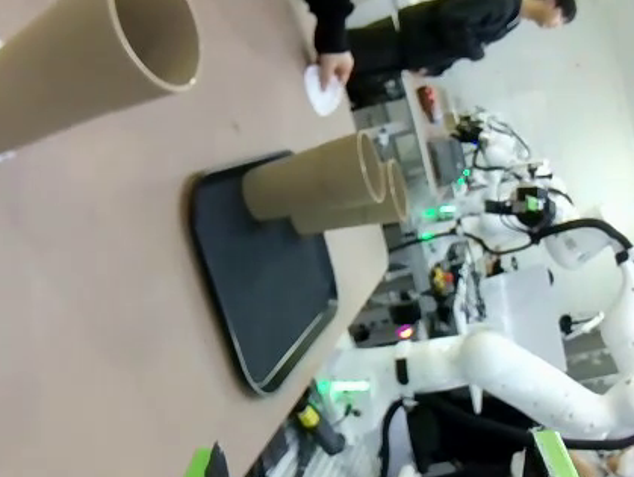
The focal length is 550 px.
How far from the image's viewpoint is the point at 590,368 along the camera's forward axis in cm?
500.3

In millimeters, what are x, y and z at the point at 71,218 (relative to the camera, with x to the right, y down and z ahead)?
(-192, -17, 402)

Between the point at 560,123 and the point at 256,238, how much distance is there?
4.802 meters

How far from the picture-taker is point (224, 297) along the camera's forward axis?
58.6cm

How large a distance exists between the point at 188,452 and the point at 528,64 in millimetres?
5094

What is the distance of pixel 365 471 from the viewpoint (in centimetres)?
122.9

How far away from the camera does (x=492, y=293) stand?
280.3cm

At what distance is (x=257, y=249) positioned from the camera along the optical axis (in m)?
0.676

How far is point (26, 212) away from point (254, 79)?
1.586 ft

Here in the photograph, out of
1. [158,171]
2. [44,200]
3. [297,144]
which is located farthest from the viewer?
[297,144]

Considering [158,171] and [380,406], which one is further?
[380,406]

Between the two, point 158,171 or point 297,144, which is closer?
point 158,171

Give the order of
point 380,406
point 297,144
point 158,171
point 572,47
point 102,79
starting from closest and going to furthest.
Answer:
point 102,79
point 158,171
point 297,144
point 380,406
point 572,47

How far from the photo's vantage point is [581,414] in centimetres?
101.1

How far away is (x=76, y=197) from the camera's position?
410mm

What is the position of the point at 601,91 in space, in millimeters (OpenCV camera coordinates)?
(2663, -1409, 4592)

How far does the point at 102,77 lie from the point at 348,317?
0.715m

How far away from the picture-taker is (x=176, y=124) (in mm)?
565

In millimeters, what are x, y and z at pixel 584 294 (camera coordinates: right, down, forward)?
(2366, 482, 4460)

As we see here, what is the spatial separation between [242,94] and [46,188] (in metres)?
0.392

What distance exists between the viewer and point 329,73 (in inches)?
41.47

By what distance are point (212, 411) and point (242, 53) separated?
1.622ft

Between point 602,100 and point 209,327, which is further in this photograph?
point 602,100
